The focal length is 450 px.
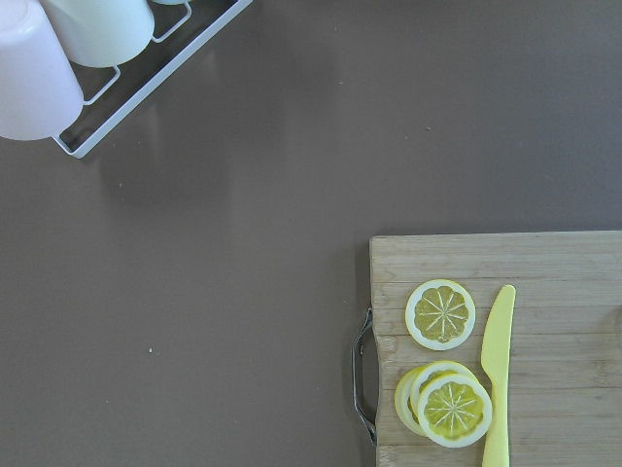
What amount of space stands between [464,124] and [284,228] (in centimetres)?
18.8

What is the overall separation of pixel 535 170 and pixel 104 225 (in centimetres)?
39.1

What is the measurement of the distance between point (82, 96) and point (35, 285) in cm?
17.8

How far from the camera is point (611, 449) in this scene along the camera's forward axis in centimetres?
36.7

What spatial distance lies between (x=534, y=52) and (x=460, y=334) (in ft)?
0.872

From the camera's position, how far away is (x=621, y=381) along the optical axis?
371 mm

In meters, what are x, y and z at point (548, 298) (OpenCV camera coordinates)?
(0.199, 0.052, 0.379)

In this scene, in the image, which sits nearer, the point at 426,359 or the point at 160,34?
the point at 426,359

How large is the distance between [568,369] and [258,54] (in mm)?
387

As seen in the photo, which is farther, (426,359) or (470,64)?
(470,64)

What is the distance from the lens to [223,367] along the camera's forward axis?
395 mm

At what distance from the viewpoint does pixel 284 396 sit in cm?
39.1

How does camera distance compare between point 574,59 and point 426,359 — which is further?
point 574,59

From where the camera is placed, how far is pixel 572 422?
14.55 inches

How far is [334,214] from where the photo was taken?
1.332 feet

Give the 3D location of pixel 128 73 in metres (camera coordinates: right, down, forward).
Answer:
(-0.169, -0.151, 0.419)

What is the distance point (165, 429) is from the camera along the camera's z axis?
39.1 centimetres

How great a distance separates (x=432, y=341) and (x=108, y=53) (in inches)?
13.19

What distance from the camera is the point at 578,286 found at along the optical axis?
1.245 ft

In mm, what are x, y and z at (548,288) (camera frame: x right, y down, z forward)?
(199, 44, 380)

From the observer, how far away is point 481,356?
1.223 feet
